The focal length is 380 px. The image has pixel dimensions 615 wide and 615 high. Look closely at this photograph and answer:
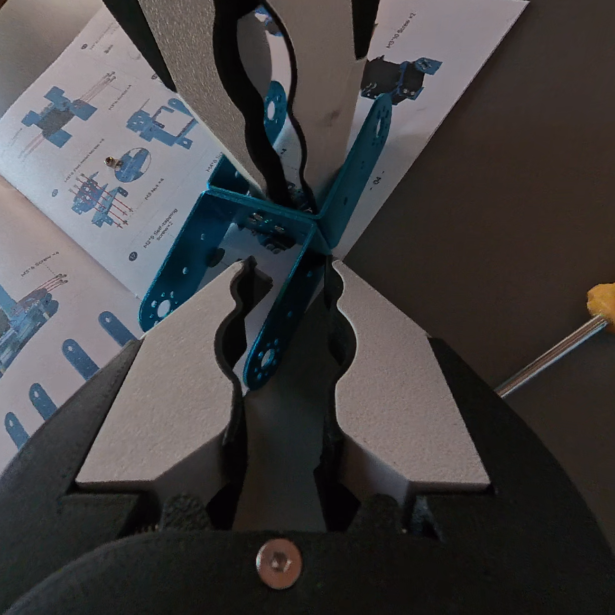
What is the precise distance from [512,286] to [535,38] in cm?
11.3

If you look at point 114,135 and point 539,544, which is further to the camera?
point 114,135

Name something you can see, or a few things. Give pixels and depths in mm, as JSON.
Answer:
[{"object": "dark table", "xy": [575, 88], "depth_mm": 152}]

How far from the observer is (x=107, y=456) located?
67 mm

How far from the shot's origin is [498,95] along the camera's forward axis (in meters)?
0.161

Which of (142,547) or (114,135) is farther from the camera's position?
(114,135)

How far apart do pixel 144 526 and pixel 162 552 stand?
0.044 ft

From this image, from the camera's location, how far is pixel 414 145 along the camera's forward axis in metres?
0.165

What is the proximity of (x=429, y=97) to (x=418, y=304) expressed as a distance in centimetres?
9.7

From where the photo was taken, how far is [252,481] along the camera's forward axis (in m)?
0.143

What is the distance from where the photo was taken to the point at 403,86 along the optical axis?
176mm

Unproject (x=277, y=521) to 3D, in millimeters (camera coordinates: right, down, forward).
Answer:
(-11, 75, 137)

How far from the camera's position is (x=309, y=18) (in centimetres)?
10.6

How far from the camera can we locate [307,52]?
0.112 m

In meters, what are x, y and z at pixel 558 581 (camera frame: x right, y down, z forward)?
(0.034, 0.037, 0.054)

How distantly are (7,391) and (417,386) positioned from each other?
19.2 cm

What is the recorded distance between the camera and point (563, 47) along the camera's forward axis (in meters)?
0.159
